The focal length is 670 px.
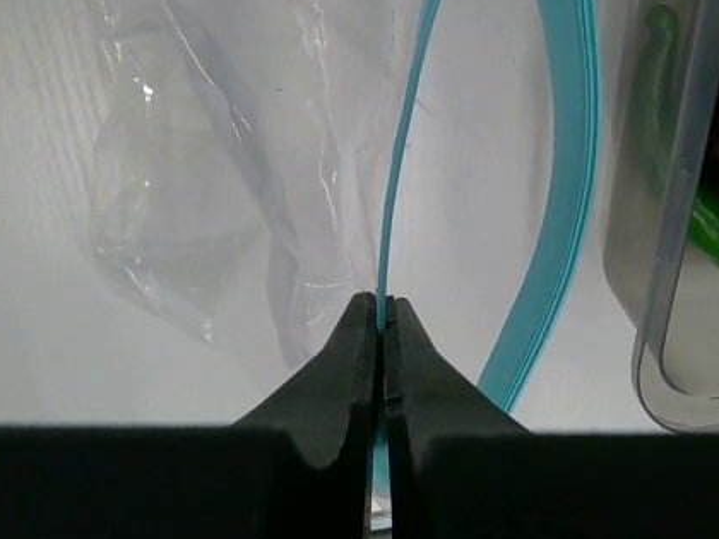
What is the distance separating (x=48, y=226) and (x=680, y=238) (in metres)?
0.245

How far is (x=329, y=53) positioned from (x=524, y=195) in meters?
0.112

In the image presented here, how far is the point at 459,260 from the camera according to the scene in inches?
12.44

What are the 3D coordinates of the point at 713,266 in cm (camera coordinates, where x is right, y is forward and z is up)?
(18.3, 33.5, 0.2)

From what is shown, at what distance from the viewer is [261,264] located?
0.983ft

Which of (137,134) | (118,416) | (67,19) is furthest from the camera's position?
(118,416)

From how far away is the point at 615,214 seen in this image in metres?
0.315

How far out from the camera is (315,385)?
93 millimetres

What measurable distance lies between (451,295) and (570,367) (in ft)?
0.282

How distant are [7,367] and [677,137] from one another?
0.954 feet

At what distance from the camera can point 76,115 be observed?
261 millimetres

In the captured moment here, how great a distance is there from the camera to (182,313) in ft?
1.005

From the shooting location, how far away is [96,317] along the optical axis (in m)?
0.302

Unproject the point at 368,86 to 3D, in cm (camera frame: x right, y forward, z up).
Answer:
(0.4, 27.1, 7.5)

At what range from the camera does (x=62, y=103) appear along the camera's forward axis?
25.9cm

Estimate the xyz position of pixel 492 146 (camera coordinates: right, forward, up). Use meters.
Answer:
(0.059, 0.292, 0.055)

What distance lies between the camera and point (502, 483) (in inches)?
1.26

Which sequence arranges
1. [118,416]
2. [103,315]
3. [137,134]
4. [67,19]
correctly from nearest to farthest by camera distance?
1. [67,19]
2. [137,134]
3. [103,315]
4. [118,416]

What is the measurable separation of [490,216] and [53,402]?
22.0 centimetres

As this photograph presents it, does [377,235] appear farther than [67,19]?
Yes

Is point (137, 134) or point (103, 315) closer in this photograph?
point (137, 134)

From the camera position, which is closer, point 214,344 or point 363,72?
point 363,72

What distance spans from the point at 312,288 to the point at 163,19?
13.0cm
